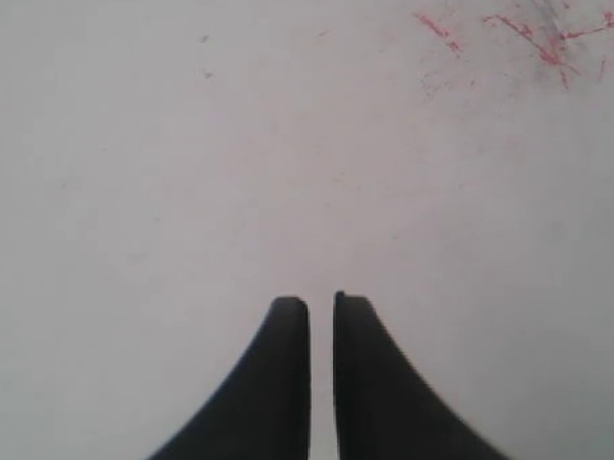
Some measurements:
What distance is point (345, 6) from the camera at? Reply in plain English. The depth is 37.7 cm.
Depth to point (515, 110), please. Reply in plain English. It's about 32.6 cm away.
Determine whether point (434, 75) is located at a distance greater than 20 cm from the camera. yes
camera to point (418, 166) distance pls
Reply in plain English. Around 32.5 cm.
Looking at this photo, what's the depth of point (50, 23)? Reply in plain English. Roughly 42.5 cm from the viewpoint.
